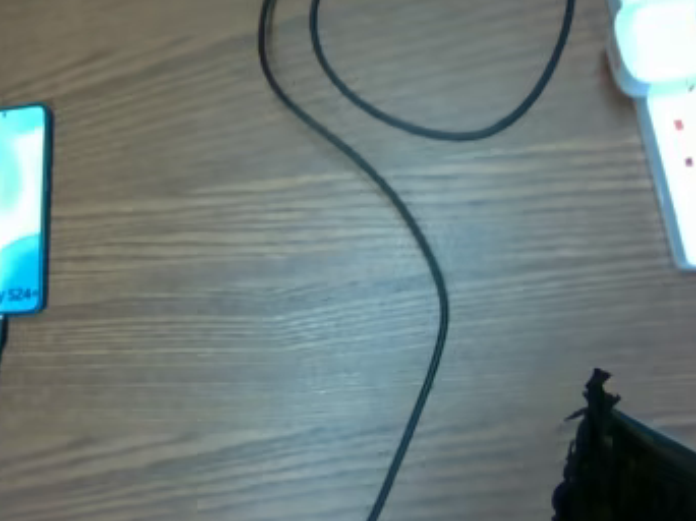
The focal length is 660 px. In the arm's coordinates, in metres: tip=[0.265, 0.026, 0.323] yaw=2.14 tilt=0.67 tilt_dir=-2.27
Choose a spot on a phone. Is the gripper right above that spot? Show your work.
Phone: at (3, 237)
Going straight down, the gripper lands at: (380, 361)
Error right in the image ≈ -0.274 m
Error up in the image ≈ 0.085 m
Image right, in the arm's axes = (cos(yaw), sin(yaw)) = (cos(2.14), sin(2.14)) = (-0.539, 0.842)
Image up, in the arm's axes = (-sin(yaw), cos(yaw)) = (-0.842, -0.539)
Move = error right × image right + error up × image up = -0.274 × (-0.539, 0.842) + 0.085 × (-0.842, -0.539) = (0.076, -0.277) m
Goal = tip + move = (0.265, 0.026) + (0.076, -0.277) = (0.341, -0.251) m
Distance to move = √(0.076² + (-0.277)²) = 0.287 m
Lined up (within 0.02 m)? 0.287 ≥ 0.02, so no
